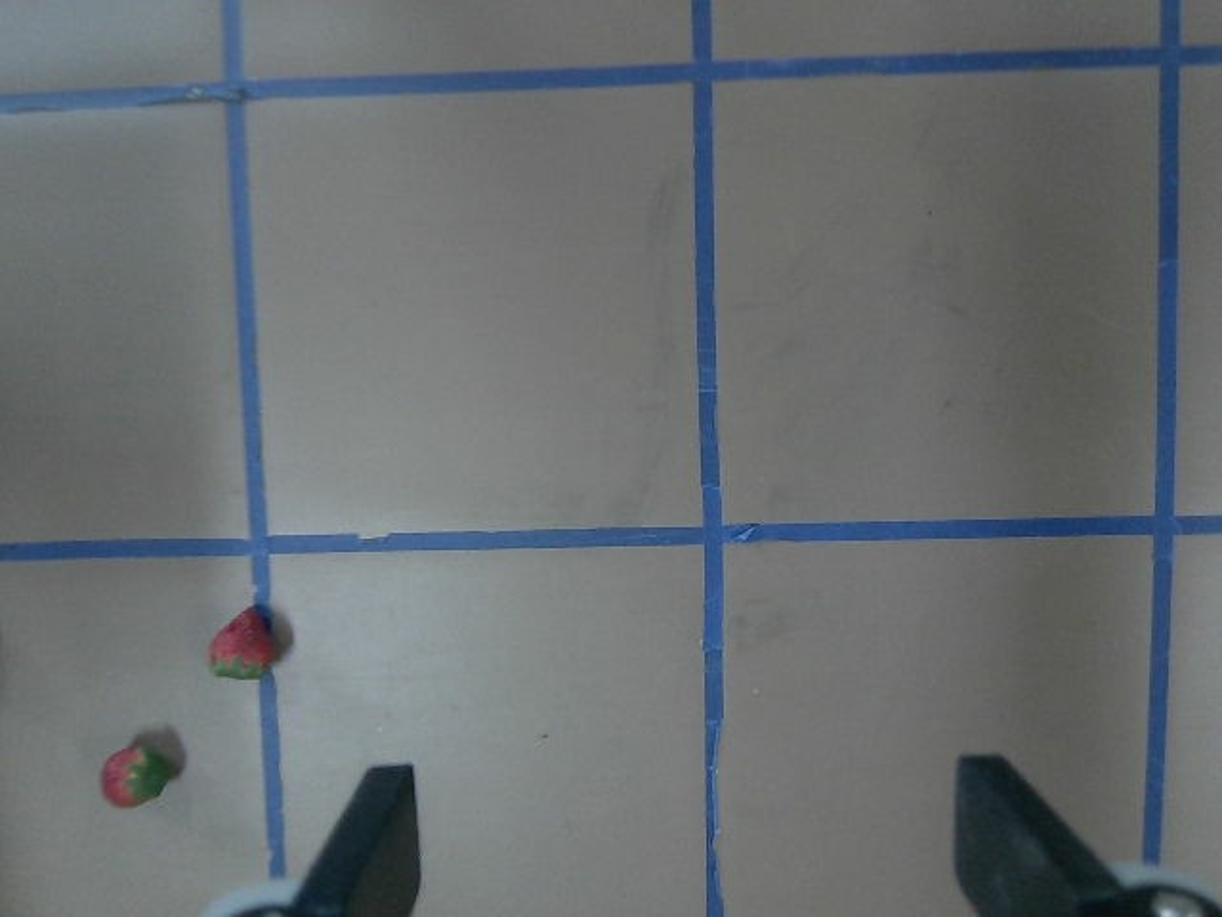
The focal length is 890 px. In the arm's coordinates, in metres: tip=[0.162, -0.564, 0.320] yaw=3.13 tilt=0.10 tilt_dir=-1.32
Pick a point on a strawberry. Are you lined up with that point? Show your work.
Strawberry: at (243, 650)
Spot straight below the gripper: (659, 565)
Offset right in the picture ≈ -0.214 m
Offset up in the picture ≈ -0.035 m
Picture right, in the arm's axes = (cos(yaw), sin(yaw)) = (cos(3.13), sin(3.13)) = (-1.000, 0.012)
Picture up, in the arm's axes = (-sin(yaw), cos(yaw)) = (-0.012, -1.000)
Move = offset right × picture right + offset up × picture up = -0.214 × (-1.000, 0.012) + (-0.035) × (-0.012, -1.000) = (0.214, 0.032) m
New position = tip + move = (0.162, -0.564) + (0.214, 0.032) = (0.376, -0.532) m
Length of the move = √(0.214² + 0.032²) = 0.216 m
Lined up (within 0.02 m)? 0.216 ≥ 0.02, so no
